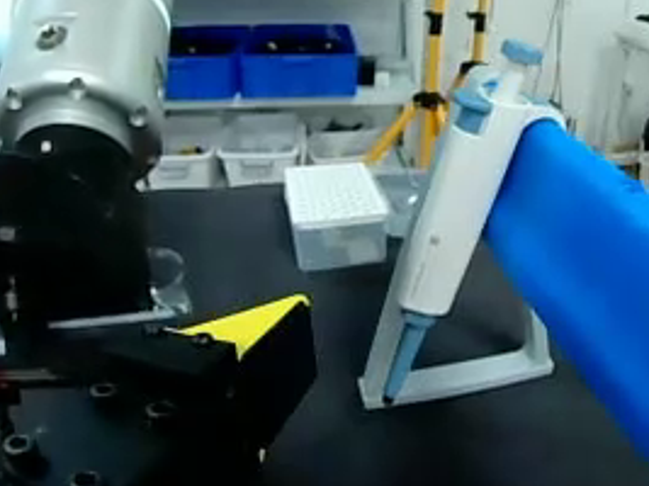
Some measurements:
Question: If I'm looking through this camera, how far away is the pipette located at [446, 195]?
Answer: That's 227 millimeters.

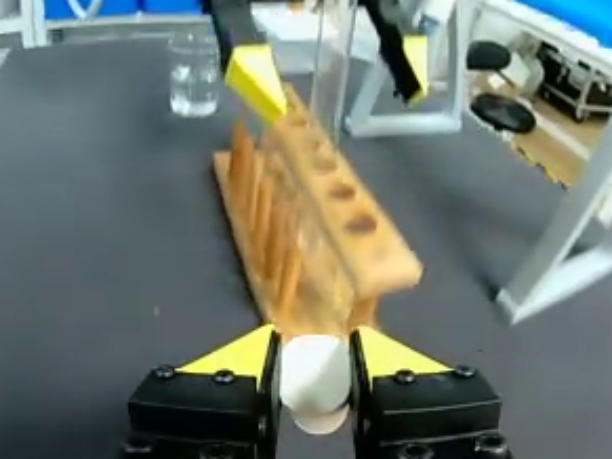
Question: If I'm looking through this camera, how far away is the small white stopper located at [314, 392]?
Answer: That's 97 millimeters.

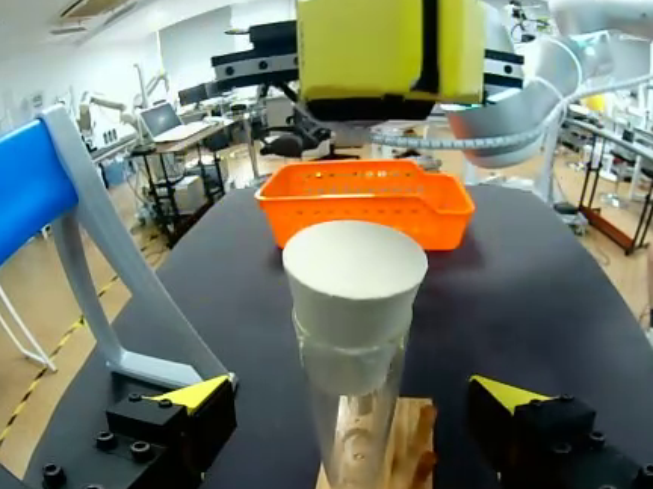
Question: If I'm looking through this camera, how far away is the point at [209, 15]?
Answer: That's 4328 millimeters.

